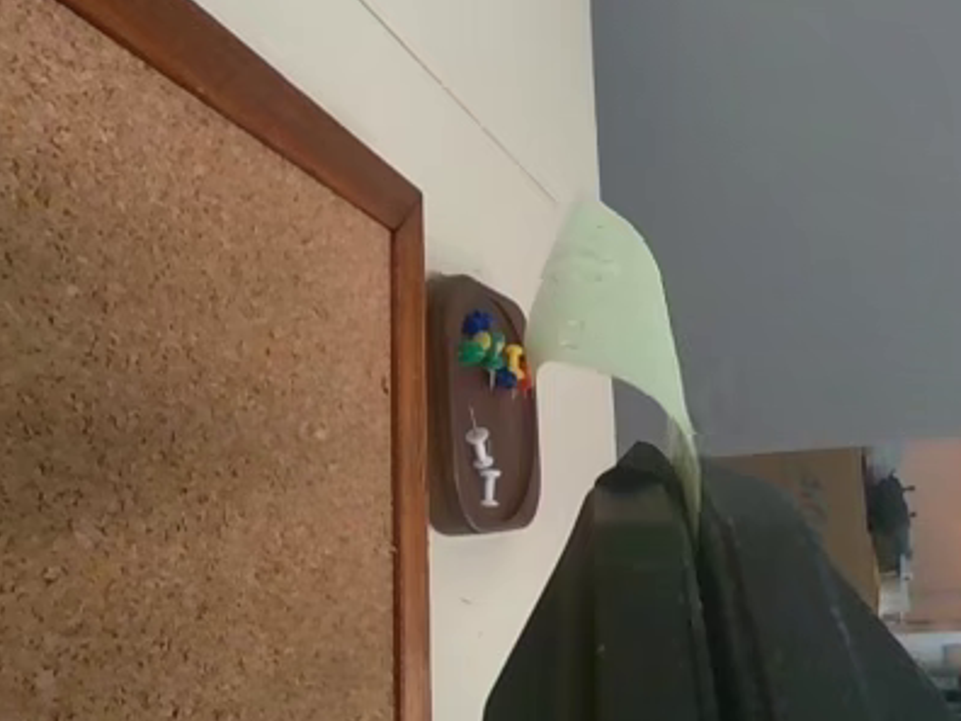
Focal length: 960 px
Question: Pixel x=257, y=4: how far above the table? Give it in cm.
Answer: 0.0 cm.

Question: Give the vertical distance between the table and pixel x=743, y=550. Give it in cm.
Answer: 12.3 cm.

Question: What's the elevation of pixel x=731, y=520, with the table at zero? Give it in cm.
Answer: 12.2 cm.

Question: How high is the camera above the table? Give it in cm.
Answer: 13.1 cm.

